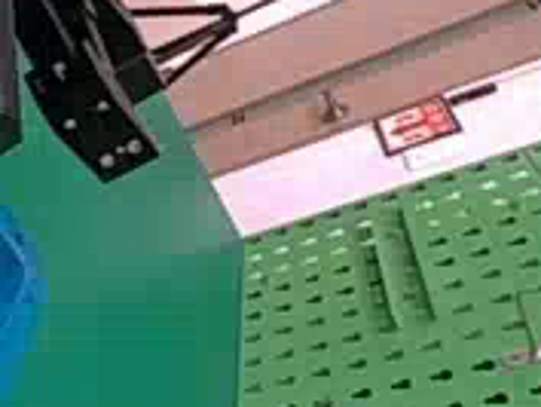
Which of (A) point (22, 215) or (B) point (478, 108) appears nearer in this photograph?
(A) point (22, 215)

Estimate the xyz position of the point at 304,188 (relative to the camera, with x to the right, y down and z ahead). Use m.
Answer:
(0.068, -0.035, 1.509)

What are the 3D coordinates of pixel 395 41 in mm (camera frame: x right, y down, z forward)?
(346, -462, 1945)

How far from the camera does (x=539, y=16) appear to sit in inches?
68.09

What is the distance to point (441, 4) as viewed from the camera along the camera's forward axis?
201.6cm

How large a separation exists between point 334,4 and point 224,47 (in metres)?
0.428

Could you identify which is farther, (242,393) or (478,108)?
(478,108)

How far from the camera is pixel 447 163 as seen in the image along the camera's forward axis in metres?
1.371

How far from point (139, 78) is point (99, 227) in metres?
0.415

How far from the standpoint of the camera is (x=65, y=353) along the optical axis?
1.839 feet

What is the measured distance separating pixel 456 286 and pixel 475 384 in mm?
169

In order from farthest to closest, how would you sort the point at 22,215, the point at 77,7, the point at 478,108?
the point at 478,108 → the point at 22,215 → the point at 77,7

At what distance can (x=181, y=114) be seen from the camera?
212.3 cm

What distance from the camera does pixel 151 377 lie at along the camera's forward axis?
70.5 cm

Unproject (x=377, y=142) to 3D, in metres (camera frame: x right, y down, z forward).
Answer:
(0.234, -0.139, 1.552)

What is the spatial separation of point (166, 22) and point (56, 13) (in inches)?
95.03

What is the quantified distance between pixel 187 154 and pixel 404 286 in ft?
1.323

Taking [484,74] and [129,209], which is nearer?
[129,209]

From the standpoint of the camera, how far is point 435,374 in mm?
854

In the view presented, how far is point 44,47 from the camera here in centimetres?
22.4

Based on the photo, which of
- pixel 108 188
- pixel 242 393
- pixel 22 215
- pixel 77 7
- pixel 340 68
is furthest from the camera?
pixel 340 68

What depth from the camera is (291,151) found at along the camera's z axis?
5.478ft

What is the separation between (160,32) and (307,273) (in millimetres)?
1697
